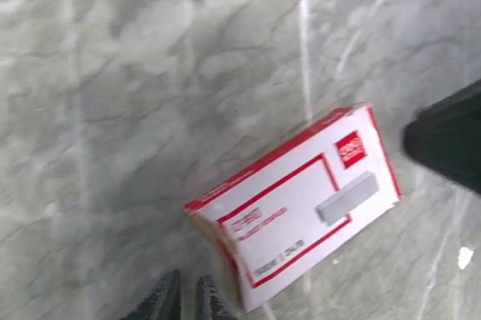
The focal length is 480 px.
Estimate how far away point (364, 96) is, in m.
0.170
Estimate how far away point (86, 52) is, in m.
0.132
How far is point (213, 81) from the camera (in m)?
0.148
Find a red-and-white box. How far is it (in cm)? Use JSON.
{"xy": [276, 218], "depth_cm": 15.1}
